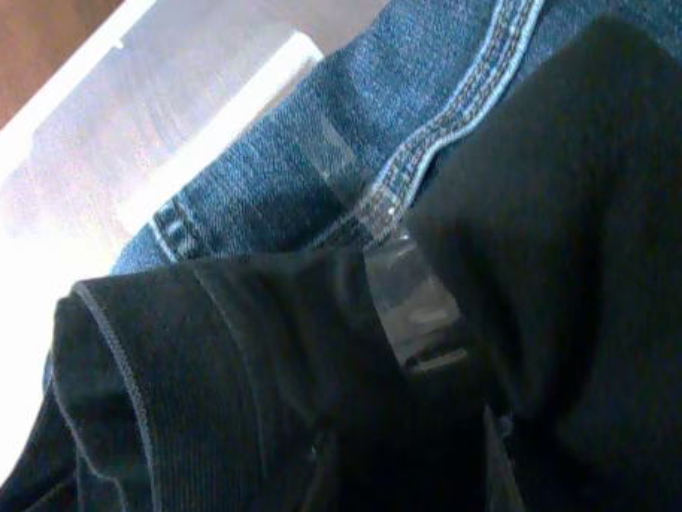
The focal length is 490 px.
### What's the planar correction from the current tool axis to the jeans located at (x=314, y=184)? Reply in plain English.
The in-plane displacement from the gripper axis to the jeans located at (x=314, y=184) amounts to 2.0 cm left and 3.8 cm up.

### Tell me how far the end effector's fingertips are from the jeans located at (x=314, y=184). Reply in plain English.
The gap between the jaw tips and the jeans located at (x=314, y=184) is about 6.7 cm.

